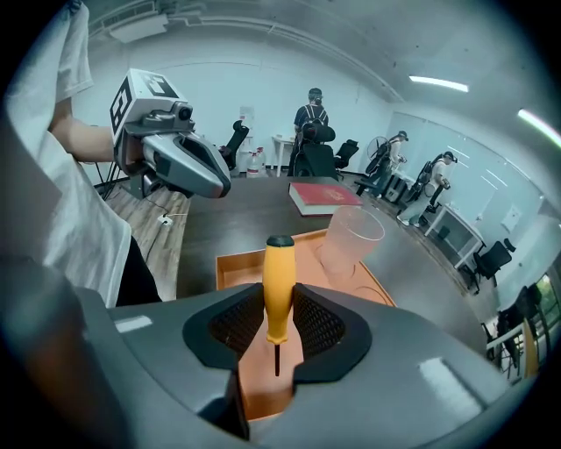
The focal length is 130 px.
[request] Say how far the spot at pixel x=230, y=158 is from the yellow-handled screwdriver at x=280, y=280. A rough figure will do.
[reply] Somewhere around 205 centimeters.
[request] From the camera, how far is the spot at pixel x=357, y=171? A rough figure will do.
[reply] 359 centimeters or so.
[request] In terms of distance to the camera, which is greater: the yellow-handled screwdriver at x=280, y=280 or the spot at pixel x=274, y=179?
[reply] The spot at pixel x=274, y=179 is further.
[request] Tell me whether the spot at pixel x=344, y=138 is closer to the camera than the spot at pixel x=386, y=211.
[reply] no
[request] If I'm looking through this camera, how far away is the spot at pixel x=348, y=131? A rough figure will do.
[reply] Approximately 274 centimeters.
